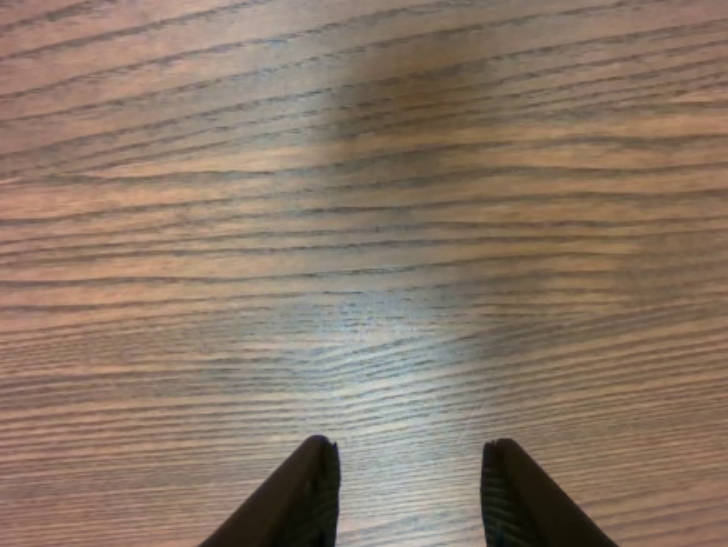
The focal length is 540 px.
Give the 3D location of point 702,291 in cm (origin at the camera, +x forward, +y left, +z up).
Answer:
(17.9, -11.8, -0.6)

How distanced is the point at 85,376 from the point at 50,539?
9.3 centimetres

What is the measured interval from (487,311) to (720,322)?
0.085 m

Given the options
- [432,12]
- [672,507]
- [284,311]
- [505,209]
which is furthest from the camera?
[672,507]

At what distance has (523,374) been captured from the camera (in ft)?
0.647

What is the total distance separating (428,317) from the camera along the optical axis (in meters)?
0.189

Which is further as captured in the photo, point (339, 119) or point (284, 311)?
point (284, 311)

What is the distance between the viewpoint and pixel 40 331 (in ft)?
0.651

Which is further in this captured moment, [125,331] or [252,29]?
[125,331]

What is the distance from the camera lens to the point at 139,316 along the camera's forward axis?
19.4cm

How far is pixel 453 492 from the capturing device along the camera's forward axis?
224 millimetres

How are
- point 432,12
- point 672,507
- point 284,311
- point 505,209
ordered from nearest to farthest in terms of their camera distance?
1. point 432,12
2. point 505,209
3. point 284,311
4. point 672,507

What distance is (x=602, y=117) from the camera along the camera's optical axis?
0.156 meters

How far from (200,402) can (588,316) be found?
146mm

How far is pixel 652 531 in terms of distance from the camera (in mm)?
231

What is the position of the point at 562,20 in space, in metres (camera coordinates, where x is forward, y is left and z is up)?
(0.146, -0.056, 0.071)

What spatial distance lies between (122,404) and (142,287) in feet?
0.171

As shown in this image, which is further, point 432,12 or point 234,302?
point 234,302

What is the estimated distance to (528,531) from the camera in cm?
6.6

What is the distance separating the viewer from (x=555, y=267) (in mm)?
178

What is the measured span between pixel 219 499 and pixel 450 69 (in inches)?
7.54

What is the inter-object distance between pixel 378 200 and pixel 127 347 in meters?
0.106

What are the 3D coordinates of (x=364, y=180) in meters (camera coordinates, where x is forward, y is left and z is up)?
(0.169, 0.000, 0.029)
